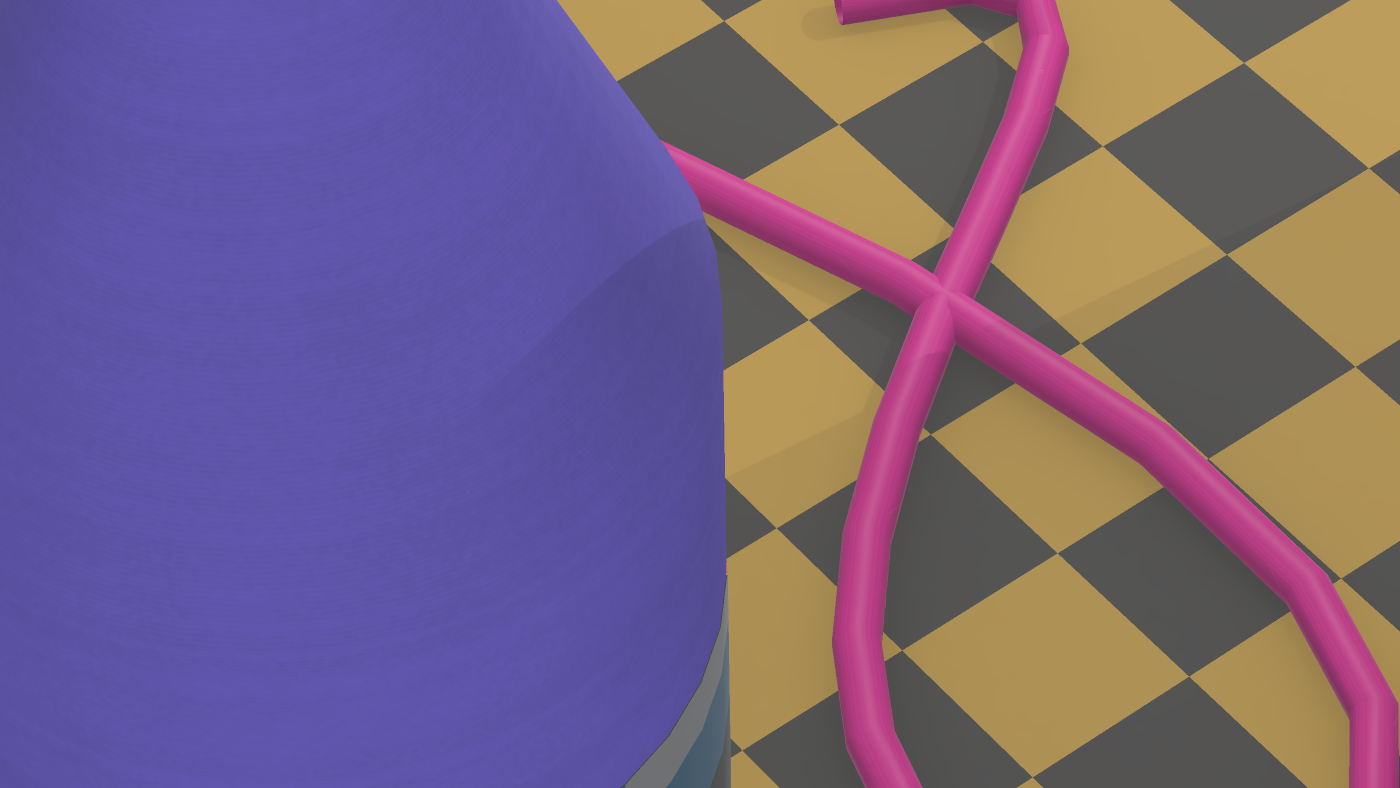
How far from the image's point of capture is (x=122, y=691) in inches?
18.52

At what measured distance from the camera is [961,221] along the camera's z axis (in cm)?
74.0

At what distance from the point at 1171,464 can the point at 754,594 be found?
0.056 metres

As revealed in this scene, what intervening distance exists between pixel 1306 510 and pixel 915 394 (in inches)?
2.04

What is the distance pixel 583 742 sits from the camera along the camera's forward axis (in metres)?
0.489

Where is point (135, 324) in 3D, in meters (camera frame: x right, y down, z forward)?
(-0.045, -0.006, 0.452)

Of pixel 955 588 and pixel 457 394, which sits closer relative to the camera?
pixel 457 394

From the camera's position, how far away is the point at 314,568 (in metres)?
0.460

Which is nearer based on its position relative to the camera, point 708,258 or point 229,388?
point 229,388

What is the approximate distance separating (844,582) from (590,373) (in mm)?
236

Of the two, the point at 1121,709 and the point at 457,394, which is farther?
the point at 1121,709

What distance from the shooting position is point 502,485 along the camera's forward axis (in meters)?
0.463

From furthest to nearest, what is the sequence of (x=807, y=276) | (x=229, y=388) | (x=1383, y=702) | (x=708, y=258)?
(x=807, y=276) → (x=1383, y=702) → (x=708, y=258) → (x=229, y=388)

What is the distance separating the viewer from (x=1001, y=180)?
0.744 meters

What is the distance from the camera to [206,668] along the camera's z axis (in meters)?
0.465

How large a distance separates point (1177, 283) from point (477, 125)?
0.298 metres

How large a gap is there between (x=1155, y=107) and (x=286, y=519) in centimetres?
32.1

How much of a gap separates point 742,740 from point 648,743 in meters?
0.192

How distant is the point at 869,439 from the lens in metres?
0.716

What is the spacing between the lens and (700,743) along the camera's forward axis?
51.2 cm

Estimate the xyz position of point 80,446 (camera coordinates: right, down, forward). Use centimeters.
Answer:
(-5.1, 0.4, 45.8)

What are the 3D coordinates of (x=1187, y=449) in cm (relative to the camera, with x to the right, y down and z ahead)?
(6.2, 0.7, 71.3)

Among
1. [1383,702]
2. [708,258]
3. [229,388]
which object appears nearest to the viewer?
[229,388]
